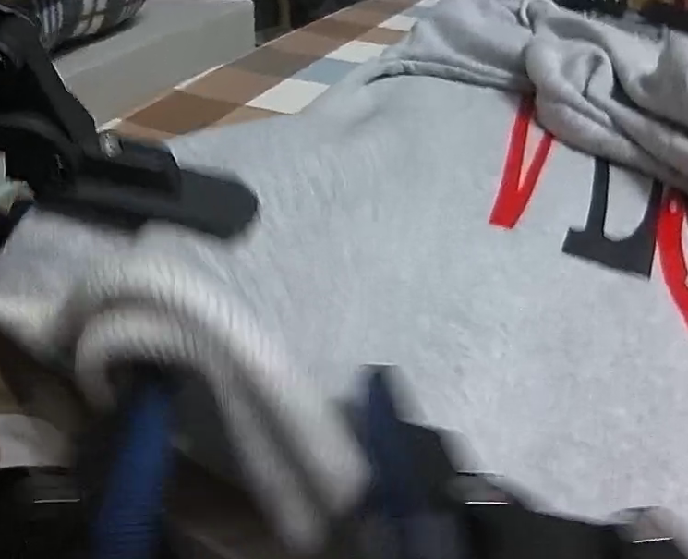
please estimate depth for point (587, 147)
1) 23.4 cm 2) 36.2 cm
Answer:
2
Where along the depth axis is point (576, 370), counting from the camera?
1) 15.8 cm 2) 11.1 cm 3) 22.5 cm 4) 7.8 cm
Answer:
3
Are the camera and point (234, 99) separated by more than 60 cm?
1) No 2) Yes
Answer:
1
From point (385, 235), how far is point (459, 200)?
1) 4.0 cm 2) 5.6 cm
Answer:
2
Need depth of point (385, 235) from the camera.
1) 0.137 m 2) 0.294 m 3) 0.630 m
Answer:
2
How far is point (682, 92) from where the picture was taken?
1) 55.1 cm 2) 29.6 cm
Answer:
2
